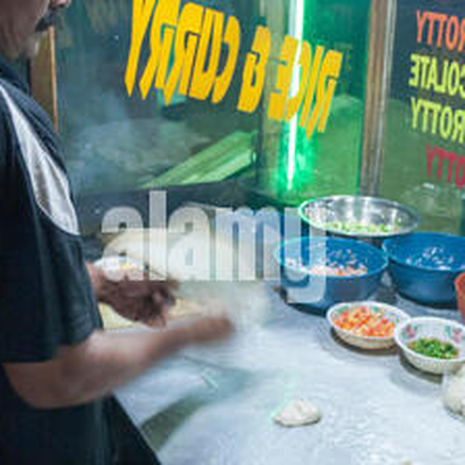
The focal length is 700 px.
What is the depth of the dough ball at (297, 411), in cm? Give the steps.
Endpoints: (272, 418), (321, 414)
Actual span ≈ 15.9 cm
Span in the image = √((321 − 272)² + (418 − 414)²) = 49 px
Distance from the camera = focal length × actual span ÷ span in the image = 700 × 15.9 ÷ 49 = 227.1 cm
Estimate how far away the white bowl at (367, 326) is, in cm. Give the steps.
Endpoints: (327, 312), (401, 324)
Actual span ≈ 30.0 cm
Span in the image = √((401 − 327)² + (324 − 312)²) = 75 px
Distance from the camera = focal length × actual span ÷ span in the image = 700 × 30.0 ÷ 75 = 280.0 cm
